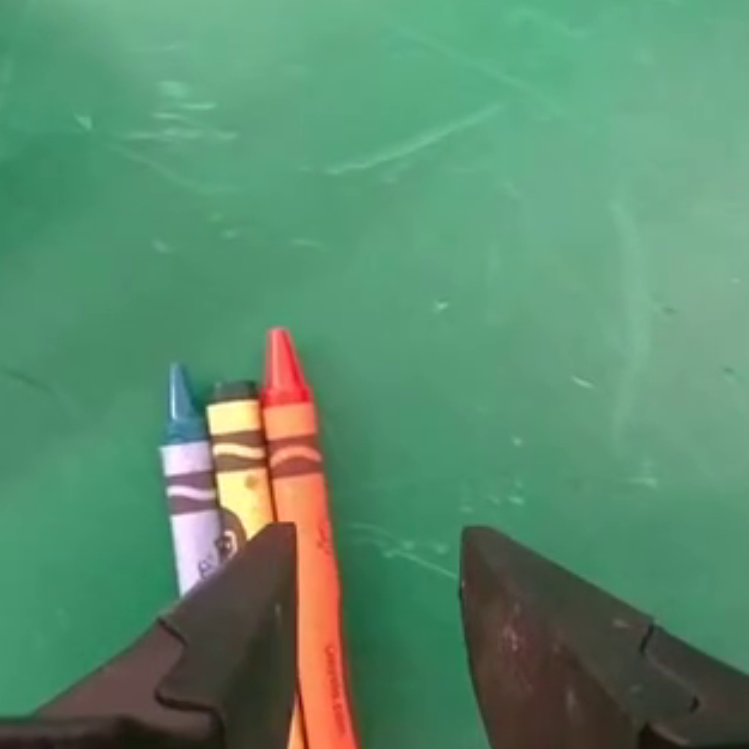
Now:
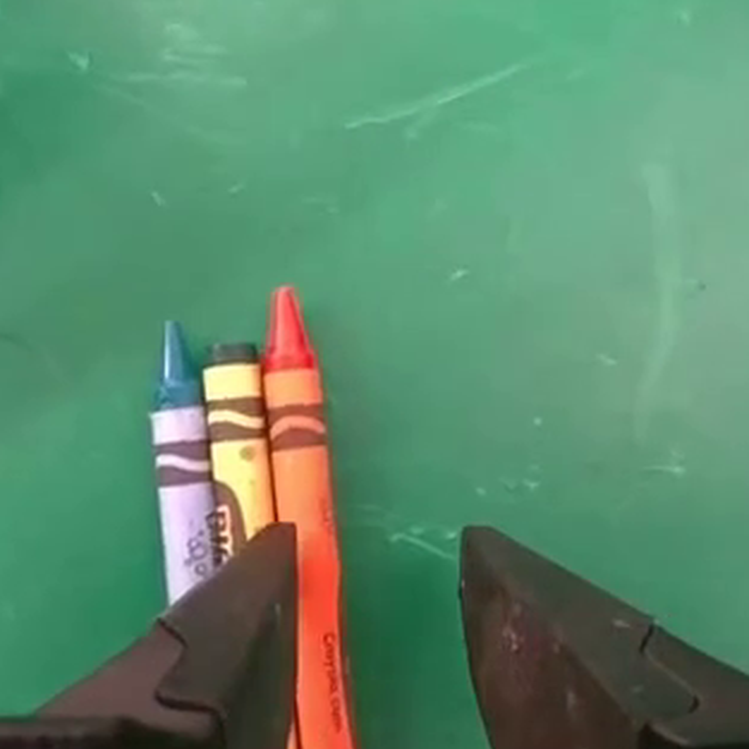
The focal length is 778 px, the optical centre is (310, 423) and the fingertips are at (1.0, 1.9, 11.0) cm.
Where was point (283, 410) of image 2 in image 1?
[282, 441]
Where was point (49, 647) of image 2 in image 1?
[74, 664]
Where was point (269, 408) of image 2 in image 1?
[268, 439]
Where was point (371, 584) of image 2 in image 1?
[369, 597]
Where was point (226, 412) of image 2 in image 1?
[229, 445]
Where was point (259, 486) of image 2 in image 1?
[262, 512]
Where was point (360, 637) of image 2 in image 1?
[360, 647]
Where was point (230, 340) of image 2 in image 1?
[231, 379]
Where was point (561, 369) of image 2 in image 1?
[539, 392]
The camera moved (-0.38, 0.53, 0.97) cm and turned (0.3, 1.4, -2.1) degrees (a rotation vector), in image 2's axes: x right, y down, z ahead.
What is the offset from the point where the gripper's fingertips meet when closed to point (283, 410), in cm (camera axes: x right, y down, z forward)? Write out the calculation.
In image 1: (282, 441)
Lens distortion: small
Without the rotation = (282, 441) rotated by (-0.3, -1.4, 2.1) degrees = (262, 444)
Disparity in y = 444 - 410 = 34 px
Pixels from centre = 444 - 423 = 21 px
Depth = (focal length * move down - pixels from centre * move ahead) / disparity = (778 * 0.53 - 21 * 0.97) / 34 = (412.34 - 20.37) / 34 = 391.97 / 34 = 11.5 cm
Right of the camera = (x - centre x) * depth / focal length = (283 - 310) * 11.5 / 778 = -0.4 cm
Down from the camera = (y - centre y) * depth / focal length = (410 - 423) * 11.5 / 778 = -0.2 cm
Offset = (right, down, depth) - fingertips = (-0.4, -0.2, 11.5) - (1.0, 1.9, 11.0) = (-1.4, -2.1, 0.5) cm
Between the fingers? maybe
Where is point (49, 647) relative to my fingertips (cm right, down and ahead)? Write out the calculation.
In image 1: (74, 664)
Lens distortion: small
Without the rotation = (74, 664) rotated by (-0.3, -1.4, 2.1) degrees = (44, 661)
Disparity in y = 661 - 647 = 14 px
Pixels from centre = 661 - 423 = 238 px
Depth = (focal length * move down - pixels from centre * move ahead) / disparity = (778 * 0.53 - 238 * 0.97) / 14 = (412.34 - 230.86) / 14 = 181.48 / 14 = 13.0 cm
Right of the camera = (x - centre x) * depth / focal length = (49 - 310) * 13.0 / 778 = -4.4 cm
Down from the camera = (y - centre y) * depth / focal length = (647 - 423) * 13.0 / 778 = 3.7 cm
Offset = (right, down, depth) - fingertips = (-4.4, 3.7, 13.0) - (1.0, 1.9, 11.0) = (-5.4, 1.8, 2.0) cm
Between the fingers? no
